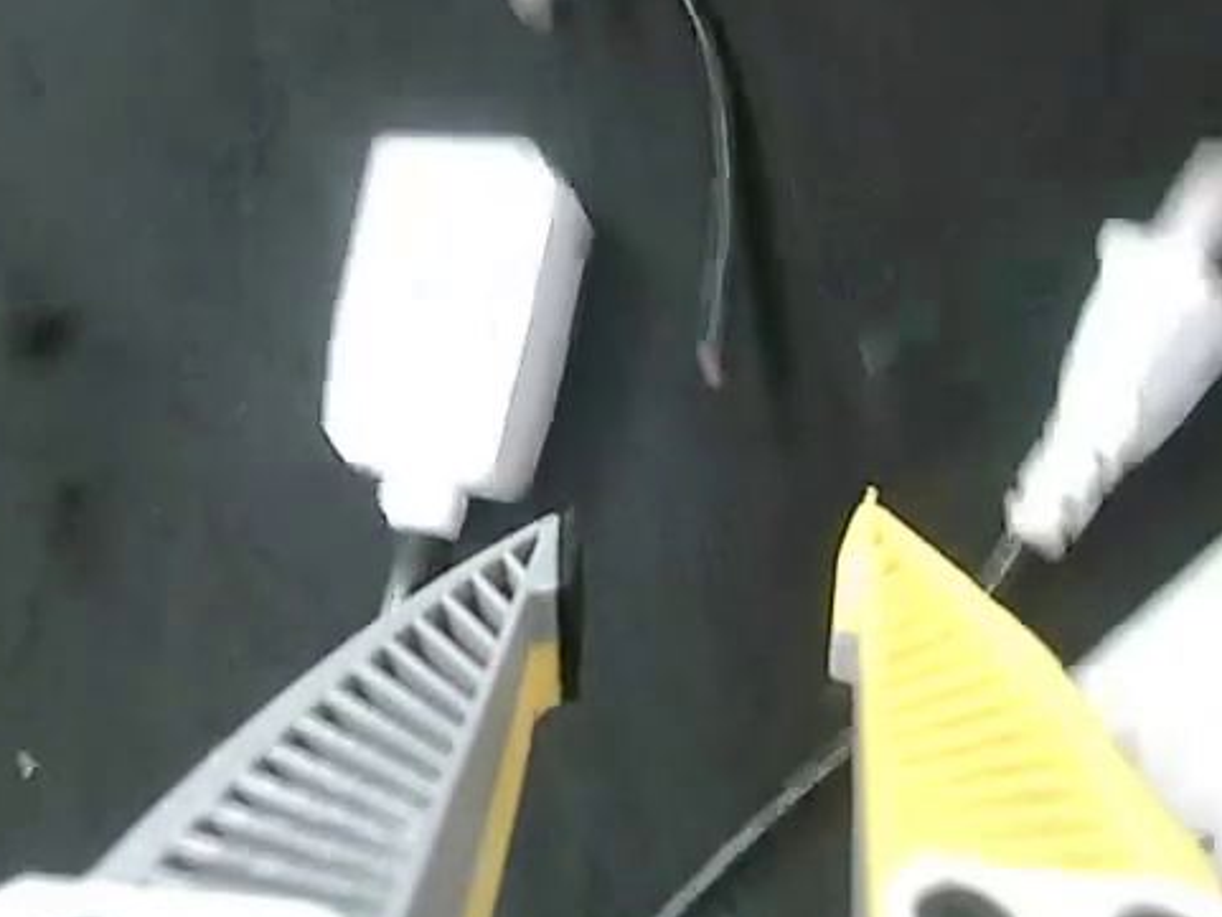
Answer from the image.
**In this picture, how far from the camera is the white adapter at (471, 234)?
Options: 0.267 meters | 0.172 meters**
0.172 meters

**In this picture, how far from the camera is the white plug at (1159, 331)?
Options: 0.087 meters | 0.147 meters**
0.147 meters

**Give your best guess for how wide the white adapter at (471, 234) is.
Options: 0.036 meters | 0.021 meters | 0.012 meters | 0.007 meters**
0.036 meters

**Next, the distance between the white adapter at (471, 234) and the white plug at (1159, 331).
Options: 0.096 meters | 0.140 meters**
0.096 meters

